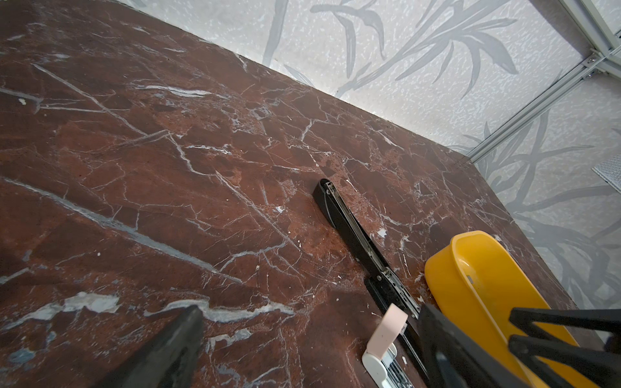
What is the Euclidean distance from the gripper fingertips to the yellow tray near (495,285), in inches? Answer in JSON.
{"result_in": 17.0}

